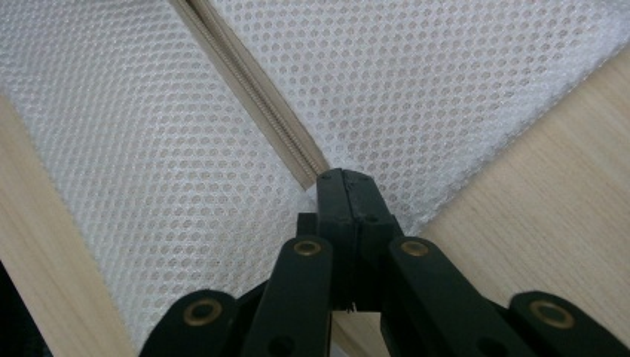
From where the picture was taken, point (55,18) is about 0.14 m away.
The estimated depth of the zipper at pixel (253,82) from the camera is 0.12 m.
The range from the camera to point (21,20) is 0.14 m.
The real-world distance between the zipper at pixel (253,82) and point (79,45) is approximately 0.08 m.
The camera's distance to point (387,122) comes out to 0.11 m.
distance from point (239,137) to point (387,122) is roughly 0.05 m
